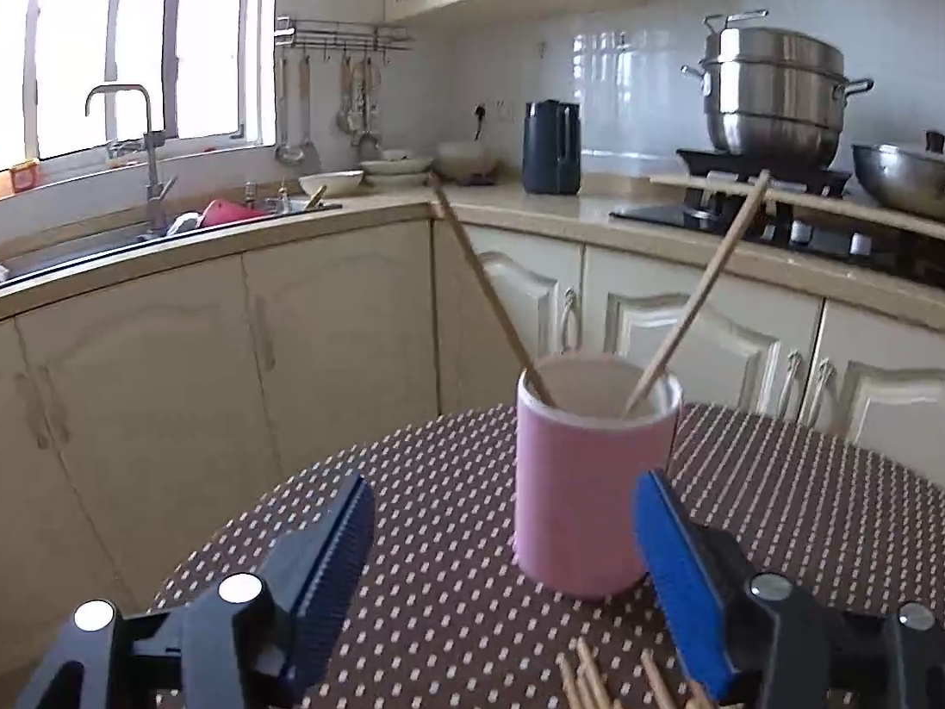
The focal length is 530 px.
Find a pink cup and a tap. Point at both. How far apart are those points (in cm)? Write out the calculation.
Pink cup: at (581, 458), depth ≈ 23.5 cm
Tap: at (151, 139), depth ≈ 99.8 cm
Difference across the image ≈ 104.1 cm
Depth difference = 99.8 - 23.5 = 76.3 cm
Total distance = sqrt(difference across the image^2 + depth difference^2) = sqrt(104.1^2 + 76.3^2) = 129.1 cm
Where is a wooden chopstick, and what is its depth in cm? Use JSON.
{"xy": [749, 209], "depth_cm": 26.9}
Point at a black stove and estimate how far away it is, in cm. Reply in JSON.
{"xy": [926, 260], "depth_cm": 70.2}
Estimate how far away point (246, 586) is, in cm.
7.2
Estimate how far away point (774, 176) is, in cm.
77.9
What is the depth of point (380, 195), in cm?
127.4
